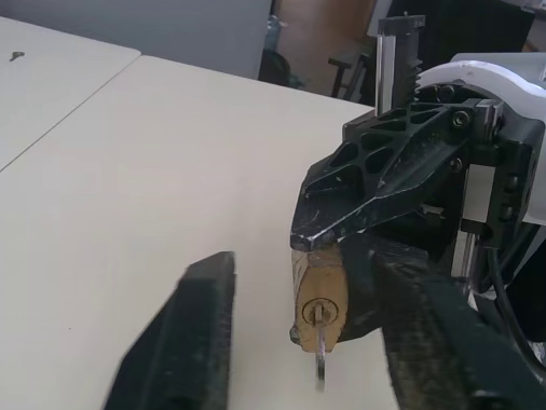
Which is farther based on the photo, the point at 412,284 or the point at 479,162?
the point at 479,162

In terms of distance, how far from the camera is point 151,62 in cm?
54.4

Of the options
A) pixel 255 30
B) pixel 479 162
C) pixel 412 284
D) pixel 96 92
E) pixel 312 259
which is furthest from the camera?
pixel 255 30

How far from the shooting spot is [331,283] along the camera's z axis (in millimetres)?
105

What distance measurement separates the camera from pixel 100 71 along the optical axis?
0.49m

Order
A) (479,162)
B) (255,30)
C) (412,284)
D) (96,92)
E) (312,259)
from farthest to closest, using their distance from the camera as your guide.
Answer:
1. (255,30)
2. (96,92)
3. (479,162)
4. (312,259)
5. (412,284)

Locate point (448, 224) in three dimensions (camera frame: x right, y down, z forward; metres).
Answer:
(0.058, 0.007, 0.142)

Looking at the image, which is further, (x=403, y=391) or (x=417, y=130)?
(x=417, y=130)

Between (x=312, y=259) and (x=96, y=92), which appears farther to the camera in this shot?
(x=96, y=92)

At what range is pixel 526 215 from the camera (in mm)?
146

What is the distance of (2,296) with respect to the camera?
0.24 m

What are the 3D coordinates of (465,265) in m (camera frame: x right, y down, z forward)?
(0.066, 0.021, 0.145)

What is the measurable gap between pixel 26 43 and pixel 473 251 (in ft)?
1.84

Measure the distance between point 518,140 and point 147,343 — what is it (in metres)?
0.12

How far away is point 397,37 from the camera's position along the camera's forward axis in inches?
5.26

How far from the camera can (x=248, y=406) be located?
0.21 metres

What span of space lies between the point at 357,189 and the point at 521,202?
5.7cm

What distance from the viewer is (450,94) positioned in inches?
5.63

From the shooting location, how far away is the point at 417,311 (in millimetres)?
75

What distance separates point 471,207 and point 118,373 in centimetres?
11.7

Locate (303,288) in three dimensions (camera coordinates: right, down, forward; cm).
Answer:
(0.8, 2.1, 10.5)

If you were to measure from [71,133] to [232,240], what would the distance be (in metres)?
0.19

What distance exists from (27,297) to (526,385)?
0.25 m
